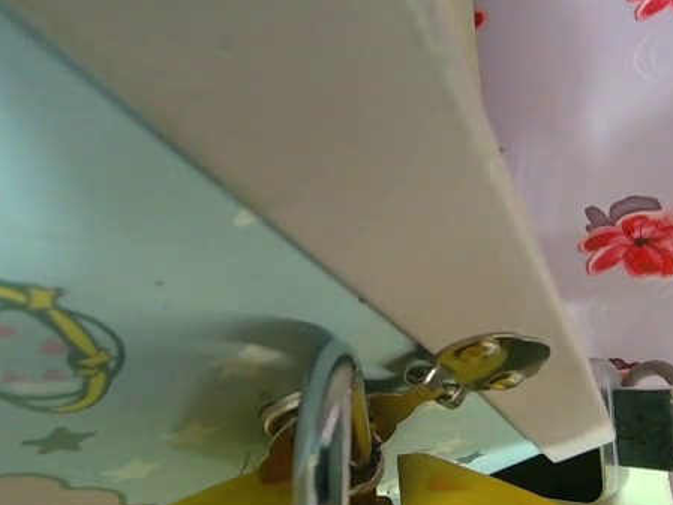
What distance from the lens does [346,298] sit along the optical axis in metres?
0.073

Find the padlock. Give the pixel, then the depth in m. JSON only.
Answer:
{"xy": [326, 442], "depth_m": 0.064}

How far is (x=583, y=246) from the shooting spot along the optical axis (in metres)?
0.612

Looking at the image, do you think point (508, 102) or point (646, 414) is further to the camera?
point (508, 102)

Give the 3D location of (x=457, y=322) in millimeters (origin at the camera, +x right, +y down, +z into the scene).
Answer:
(17, 10, 81)

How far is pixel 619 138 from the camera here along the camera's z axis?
0.611 meters

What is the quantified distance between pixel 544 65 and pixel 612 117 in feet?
0.324

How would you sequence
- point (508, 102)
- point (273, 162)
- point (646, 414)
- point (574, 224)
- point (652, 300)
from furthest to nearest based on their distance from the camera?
1. point (508, 102)
2. point (574, 224)
3. point (652, 300)
4. point (646, 414)
5. point (273, 162)

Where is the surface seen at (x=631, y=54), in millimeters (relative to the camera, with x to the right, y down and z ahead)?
(316, -212, 617)

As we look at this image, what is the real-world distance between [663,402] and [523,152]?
0.525m

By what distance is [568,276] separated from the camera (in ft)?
2.015

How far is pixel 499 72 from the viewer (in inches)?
26.86

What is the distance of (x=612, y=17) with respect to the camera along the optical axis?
0.631 m

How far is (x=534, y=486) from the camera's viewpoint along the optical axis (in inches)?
7.07

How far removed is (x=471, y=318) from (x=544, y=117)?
0.630 metres

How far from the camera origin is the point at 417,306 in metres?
0.076

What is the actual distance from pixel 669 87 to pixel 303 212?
2.164 feet

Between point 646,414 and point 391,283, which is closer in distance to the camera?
point 391,283
